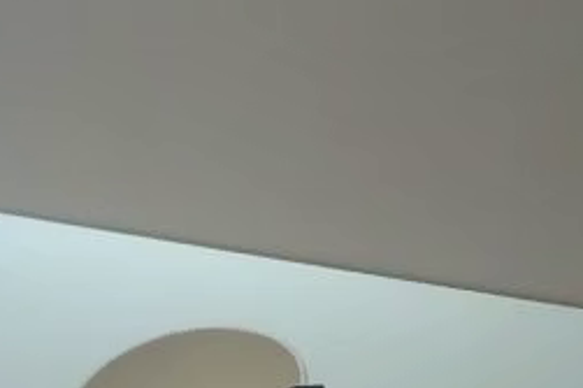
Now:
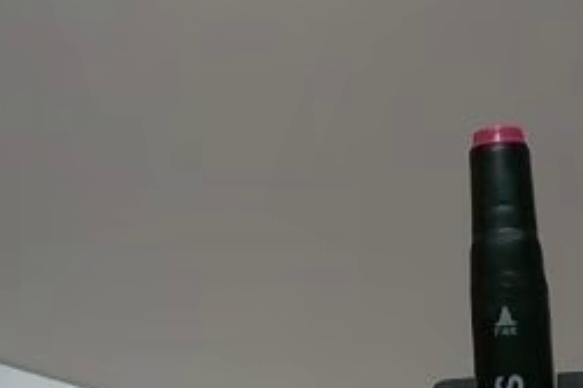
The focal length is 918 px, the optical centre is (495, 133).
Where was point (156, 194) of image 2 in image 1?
out of view
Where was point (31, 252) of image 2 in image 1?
out of view
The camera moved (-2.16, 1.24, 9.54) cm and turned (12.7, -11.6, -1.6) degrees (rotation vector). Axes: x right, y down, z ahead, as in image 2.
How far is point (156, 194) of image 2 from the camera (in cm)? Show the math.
In image 1: out of view, so can't triangulate
Estimated depth ~ 62.0 cm
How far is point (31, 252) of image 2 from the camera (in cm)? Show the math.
In image 1: out of view, so can't triangulate
Estimated depth ~ 70.1 cm
